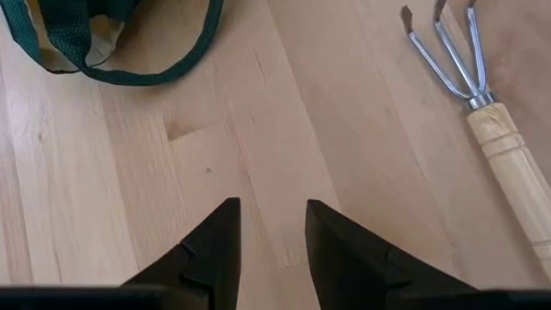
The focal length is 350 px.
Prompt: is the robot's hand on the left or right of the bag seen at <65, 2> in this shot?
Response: right

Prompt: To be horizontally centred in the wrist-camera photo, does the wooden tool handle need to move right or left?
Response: left

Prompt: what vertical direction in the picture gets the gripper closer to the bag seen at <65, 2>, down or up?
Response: up

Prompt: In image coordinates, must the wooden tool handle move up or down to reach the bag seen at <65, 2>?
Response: up

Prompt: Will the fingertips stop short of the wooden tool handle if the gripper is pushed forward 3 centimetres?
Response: Yes

